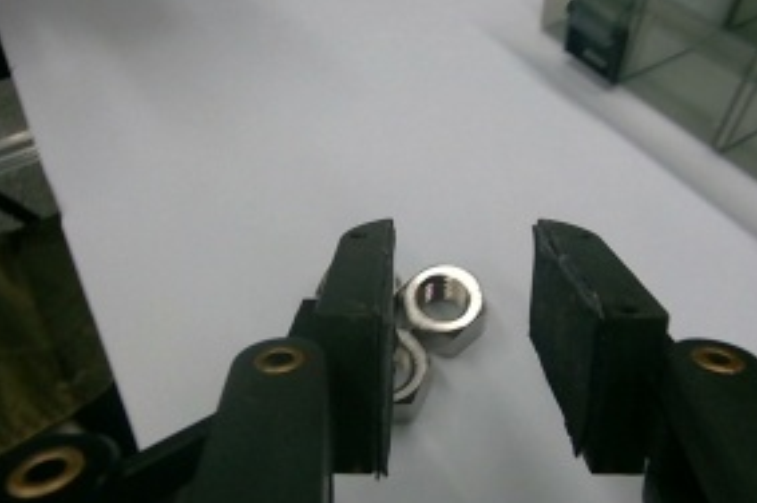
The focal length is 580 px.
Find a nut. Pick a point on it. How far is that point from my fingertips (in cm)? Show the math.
Where the fingertips would meet: pixel (461, 276), depth ≈ 11.2 cm
Nut: pixel (442, 298), depth ≈ 15.8 cm
Forward = object depth - fingertip depth = 15.8 - 11.2 = 4.6 cm
Right of the fingertips ≈ -0.2 cm
Down from the fingertips ≈ 0.9 cm
Distance = sqrt(forward^2 + right^2 + down^2) = sqrt(4.6^2 + (-0.2)^2 + 0.9^2) = 4.7 cm
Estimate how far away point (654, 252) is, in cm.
17.9
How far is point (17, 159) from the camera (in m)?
1.061
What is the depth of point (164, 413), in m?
0.149
